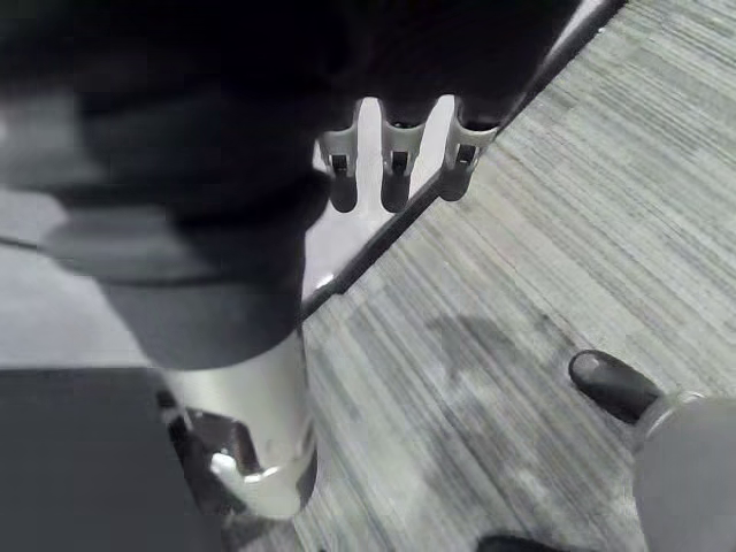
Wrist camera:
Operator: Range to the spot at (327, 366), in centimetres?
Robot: 74.6
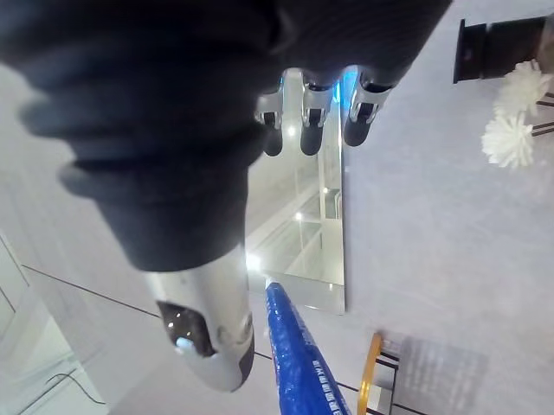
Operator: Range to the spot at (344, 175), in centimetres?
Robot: 40.2
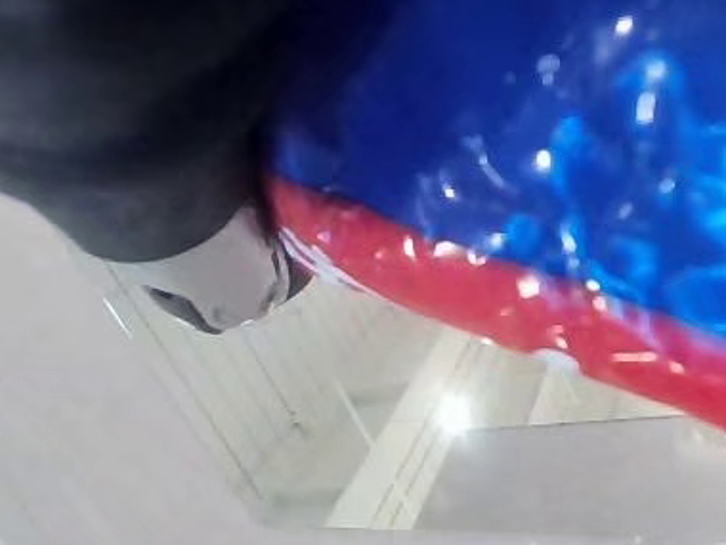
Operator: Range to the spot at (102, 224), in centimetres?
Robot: 7.8
